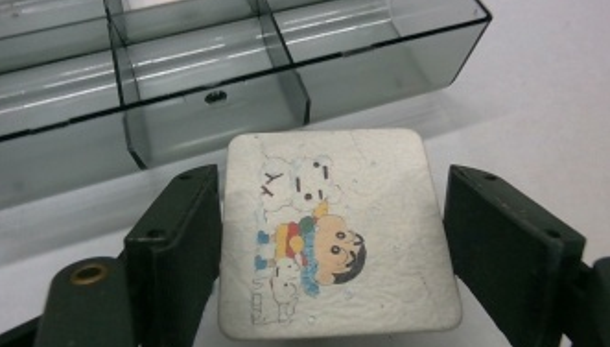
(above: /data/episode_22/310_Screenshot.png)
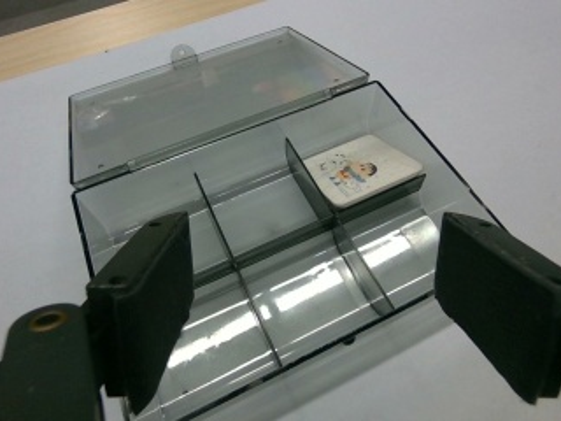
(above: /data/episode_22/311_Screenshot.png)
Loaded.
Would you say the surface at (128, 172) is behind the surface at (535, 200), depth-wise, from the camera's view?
No.
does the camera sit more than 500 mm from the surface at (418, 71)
No.
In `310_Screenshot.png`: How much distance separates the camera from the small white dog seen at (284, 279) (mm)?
85 mm.
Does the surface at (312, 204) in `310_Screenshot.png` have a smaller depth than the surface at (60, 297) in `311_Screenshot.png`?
Yes.
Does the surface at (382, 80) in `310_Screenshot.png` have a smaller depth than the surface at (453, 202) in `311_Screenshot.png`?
Yes.
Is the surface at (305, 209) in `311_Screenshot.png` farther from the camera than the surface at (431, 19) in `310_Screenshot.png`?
Yes.
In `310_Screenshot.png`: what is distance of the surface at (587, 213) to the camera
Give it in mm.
147 mm.
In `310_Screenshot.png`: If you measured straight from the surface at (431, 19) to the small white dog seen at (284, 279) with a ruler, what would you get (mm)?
122 mm.
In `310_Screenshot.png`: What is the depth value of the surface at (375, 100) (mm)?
153 mm.
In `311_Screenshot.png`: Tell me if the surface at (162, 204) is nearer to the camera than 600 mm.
Yes.
